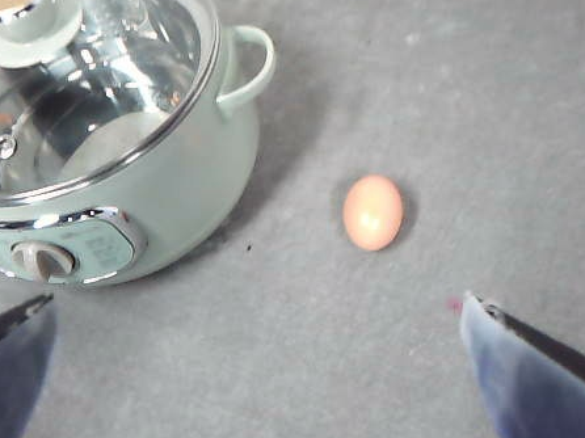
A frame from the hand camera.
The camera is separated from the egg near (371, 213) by 42 centimetres.
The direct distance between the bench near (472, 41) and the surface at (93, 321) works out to 40 centimetres.
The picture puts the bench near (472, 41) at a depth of 53 centimetres.
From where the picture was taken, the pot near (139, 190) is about 37 centimetres away.
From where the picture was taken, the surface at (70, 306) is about 46 centimetres away.
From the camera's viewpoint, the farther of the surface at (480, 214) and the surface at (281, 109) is the surface at (281, 109).
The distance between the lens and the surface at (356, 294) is 43 centimetres.
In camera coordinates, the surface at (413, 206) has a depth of 45 centimetres.
